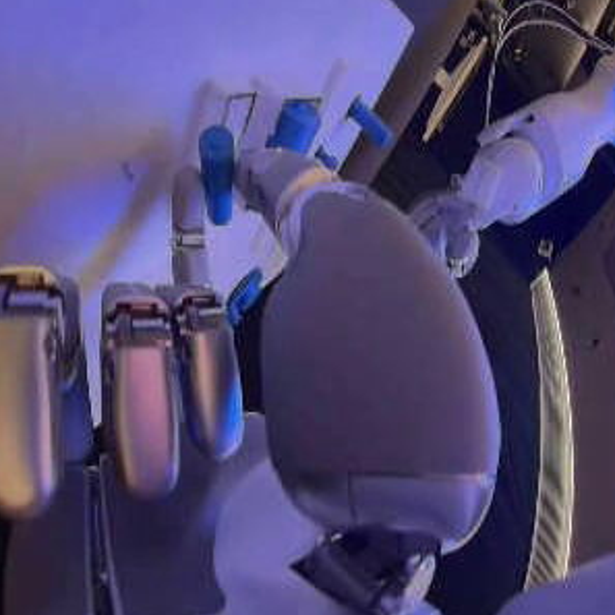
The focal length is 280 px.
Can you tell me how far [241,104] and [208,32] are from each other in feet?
0.106

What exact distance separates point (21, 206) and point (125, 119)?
0.049 metres

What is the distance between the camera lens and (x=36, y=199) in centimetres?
6.4

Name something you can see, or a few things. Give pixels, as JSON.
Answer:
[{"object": "short blue peg", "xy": [218, 170]}]

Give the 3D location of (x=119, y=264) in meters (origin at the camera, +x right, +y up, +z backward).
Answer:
(-0.102, 0.017, -0.128)

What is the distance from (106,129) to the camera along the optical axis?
0.074m

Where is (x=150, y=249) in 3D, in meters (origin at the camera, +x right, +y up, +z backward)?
(-0.092, 0.026, -0.144)

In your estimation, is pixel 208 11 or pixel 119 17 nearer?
pixel 119 17

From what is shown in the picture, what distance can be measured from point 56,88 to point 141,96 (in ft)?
0.112

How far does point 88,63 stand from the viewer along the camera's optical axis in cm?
5.2

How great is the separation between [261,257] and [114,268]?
8.76 inches

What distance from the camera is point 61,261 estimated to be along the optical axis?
0.091m

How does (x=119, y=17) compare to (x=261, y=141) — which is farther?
(x=261, y=141)

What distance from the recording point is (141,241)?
0.435ft

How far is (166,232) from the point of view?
14.7cm

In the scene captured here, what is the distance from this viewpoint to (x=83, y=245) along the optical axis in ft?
0.321

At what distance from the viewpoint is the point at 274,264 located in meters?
0.412

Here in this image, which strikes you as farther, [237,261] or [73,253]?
[237,261]
